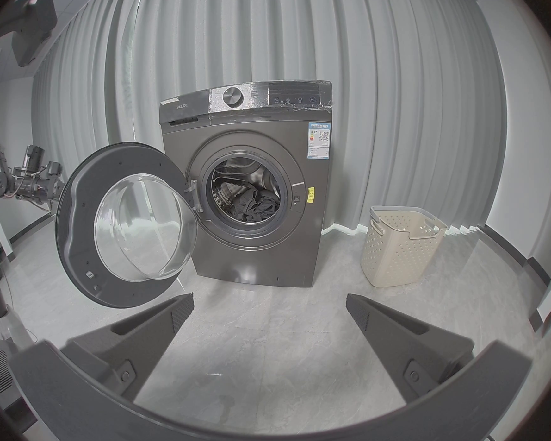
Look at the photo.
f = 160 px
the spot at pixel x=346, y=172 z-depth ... 107.4cm
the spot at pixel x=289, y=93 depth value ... 39.4cm
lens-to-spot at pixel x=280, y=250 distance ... 65.8cm
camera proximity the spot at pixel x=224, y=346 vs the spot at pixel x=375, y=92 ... The spot at pixel x=224, y=346
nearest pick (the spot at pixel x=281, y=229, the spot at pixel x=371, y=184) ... The spot at pixel x=281, y=229
